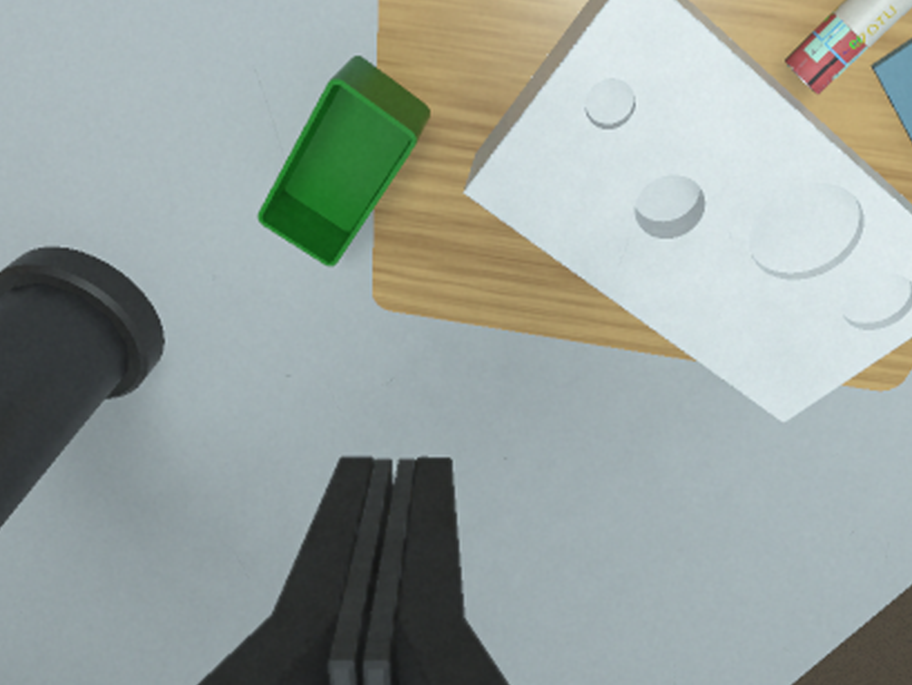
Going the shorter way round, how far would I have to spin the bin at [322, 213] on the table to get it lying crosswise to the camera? 56 degrees.
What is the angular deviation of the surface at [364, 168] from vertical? 90 degrees.
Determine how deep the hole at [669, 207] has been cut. 0.015 meters.
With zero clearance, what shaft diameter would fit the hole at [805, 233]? 0.040 meters.
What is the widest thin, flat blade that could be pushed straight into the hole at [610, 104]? 0.017 meters.
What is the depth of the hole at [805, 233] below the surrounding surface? 0.006 meters.
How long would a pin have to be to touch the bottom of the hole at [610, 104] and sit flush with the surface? 0.006 meters.
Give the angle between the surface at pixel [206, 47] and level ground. 0 degrees.
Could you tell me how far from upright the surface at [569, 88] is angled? 90 degrees.
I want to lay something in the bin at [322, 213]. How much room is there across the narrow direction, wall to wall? 0.035 meters.
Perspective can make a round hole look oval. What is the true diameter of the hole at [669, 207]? 0.026 meters.
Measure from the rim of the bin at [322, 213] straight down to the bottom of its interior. 0.031 meters.
